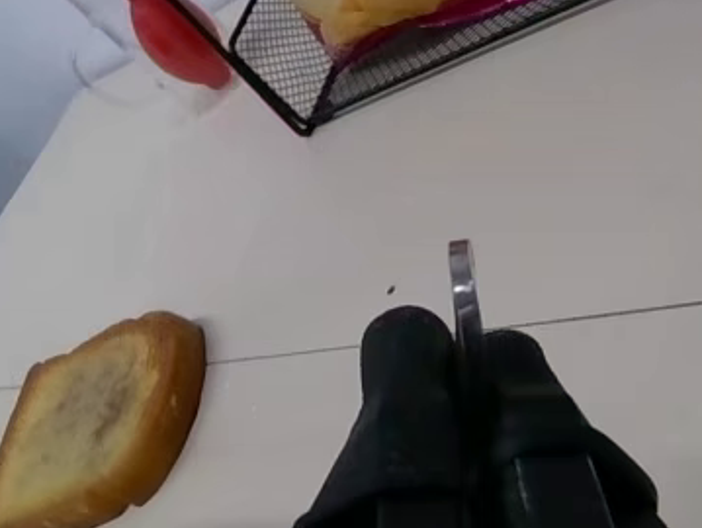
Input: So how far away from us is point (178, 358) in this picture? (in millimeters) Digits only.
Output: 360
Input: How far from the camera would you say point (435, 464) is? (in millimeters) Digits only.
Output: 66
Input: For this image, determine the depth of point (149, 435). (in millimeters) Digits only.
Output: 335
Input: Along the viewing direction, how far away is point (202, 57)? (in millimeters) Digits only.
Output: 562
